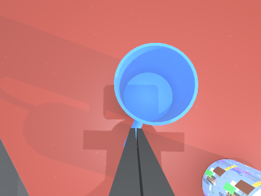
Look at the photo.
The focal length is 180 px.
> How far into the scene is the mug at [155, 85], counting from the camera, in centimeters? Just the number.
28.4
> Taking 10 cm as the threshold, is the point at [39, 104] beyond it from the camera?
Yes
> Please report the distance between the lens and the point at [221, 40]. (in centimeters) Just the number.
29.4
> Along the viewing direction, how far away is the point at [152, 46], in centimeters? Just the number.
18.3
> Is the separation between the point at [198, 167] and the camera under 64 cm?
Yes
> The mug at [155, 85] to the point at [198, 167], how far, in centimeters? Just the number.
13.9
